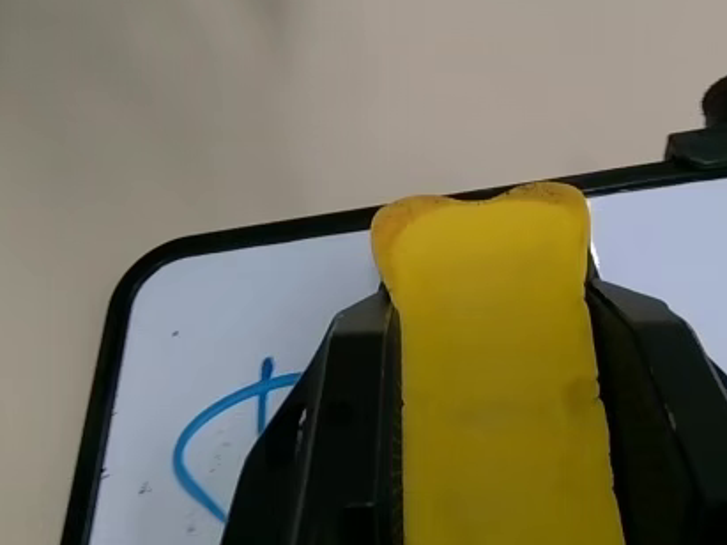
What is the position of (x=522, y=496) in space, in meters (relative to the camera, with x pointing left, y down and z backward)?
(-0.018, 0.025, -0.079)

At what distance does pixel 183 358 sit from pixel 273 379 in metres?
0.01

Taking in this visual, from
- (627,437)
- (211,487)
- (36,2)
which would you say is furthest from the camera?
(36,2)

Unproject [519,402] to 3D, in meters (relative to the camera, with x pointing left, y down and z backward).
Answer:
(-0.019, 0.016, -0.084)

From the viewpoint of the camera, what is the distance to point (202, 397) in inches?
4.54

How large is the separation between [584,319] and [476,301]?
0.01 meters

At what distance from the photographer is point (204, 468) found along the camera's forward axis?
110mm

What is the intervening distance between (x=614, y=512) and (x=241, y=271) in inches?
2.91

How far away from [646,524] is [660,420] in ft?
0.04

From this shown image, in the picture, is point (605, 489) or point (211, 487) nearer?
point (605, 489)

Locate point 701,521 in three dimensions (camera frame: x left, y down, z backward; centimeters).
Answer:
(-3.0, 2.2, -6.0)

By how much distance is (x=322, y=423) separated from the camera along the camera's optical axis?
72mm

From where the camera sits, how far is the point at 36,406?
0.376 feet

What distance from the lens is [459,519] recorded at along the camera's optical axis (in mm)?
78

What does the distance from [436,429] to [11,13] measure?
124mm

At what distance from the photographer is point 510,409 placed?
0.08m

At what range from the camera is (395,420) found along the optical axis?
75 mm

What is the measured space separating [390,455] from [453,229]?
0.04m

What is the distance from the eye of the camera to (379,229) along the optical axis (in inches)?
3.91

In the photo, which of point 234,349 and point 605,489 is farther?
point 234,349

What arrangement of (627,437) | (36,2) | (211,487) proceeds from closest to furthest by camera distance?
(627,437)
(211,487)
(36,2)

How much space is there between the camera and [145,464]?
111 millimetres

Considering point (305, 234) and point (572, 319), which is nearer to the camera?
point (572, 319)
